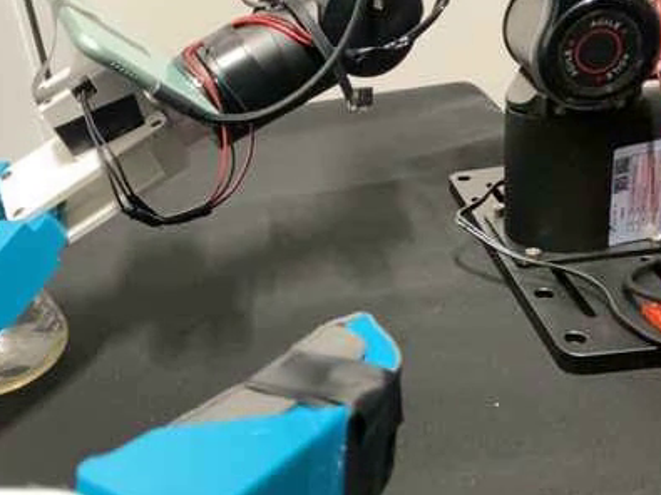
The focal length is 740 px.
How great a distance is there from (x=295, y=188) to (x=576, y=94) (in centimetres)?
27.9

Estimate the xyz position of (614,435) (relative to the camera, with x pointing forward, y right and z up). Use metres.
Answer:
(0.321, 0.115, -0.077)

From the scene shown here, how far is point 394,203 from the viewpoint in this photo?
1.866ft

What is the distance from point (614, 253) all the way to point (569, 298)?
0.168ft

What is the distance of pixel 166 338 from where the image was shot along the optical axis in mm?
423

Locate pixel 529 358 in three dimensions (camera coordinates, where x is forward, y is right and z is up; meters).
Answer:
(0.375, 0.095, -0.054)

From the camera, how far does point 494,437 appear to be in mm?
326

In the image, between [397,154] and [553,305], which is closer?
[553,305]

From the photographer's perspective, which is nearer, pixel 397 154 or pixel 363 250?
pixel 363 250

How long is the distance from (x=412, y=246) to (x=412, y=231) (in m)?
0.024

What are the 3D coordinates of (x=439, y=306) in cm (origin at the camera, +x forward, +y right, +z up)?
(42.6, 6.0, -3.3)

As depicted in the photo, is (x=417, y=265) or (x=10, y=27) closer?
(x=417, y=265)

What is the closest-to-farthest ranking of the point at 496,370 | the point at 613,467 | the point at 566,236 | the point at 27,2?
the point at 613,467 < the point at 496,370 < the point at 566,236 < the point at 27,2

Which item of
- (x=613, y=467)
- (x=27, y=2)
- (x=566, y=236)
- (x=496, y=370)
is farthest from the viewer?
(x=27, y=2)

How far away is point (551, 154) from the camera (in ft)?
1.386

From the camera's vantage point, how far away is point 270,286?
46.9cm

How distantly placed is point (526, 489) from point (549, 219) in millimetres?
185

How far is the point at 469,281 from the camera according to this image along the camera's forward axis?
451mm

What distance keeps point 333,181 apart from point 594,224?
24.1cm

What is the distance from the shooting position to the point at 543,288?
0.417 meters

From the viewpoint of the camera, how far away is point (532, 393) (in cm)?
35.1

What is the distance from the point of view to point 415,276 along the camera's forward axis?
461 mm

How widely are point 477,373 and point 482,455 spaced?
0.058 metres
